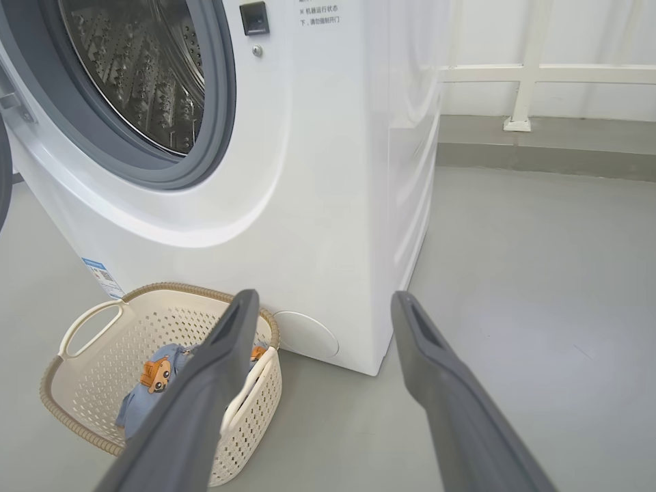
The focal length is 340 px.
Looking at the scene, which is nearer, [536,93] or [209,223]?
[209,223]

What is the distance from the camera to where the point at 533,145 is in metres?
0.977

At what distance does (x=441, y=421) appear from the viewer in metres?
0.074

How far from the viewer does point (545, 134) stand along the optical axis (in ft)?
3.361

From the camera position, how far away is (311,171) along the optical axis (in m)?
0.316

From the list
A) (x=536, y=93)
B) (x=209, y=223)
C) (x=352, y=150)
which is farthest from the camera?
(x=536, y=93)

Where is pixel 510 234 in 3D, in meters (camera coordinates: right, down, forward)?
(0.406, -0.026, 0.772)

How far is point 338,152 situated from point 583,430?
478mm

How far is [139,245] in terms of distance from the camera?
515 mm

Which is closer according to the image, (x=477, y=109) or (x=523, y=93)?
(x=523, y=93)

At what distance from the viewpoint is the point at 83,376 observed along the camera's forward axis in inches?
17.89

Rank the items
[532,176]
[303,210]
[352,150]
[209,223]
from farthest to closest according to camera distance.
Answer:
1. [532,176]
2. [209,223]
3. [303,210]
4. [352,150]

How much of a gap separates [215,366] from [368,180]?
0.251 metres

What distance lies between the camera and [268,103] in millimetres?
315

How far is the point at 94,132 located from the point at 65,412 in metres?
0.369

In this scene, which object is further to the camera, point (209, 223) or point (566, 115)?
point (566, 115)

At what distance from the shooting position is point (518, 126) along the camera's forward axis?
3.435 ft

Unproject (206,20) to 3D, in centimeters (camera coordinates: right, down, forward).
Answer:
(-10.4, -19.0, 28.9)

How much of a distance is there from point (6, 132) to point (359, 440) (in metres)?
0.647

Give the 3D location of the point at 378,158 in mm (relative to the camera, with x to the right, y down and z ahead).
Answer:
(43, -78, 308)

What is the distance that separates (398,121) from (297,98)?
0.117 metres

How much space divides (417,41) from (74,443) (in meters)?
0.721

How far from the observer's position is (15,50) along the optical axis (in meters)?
0.392
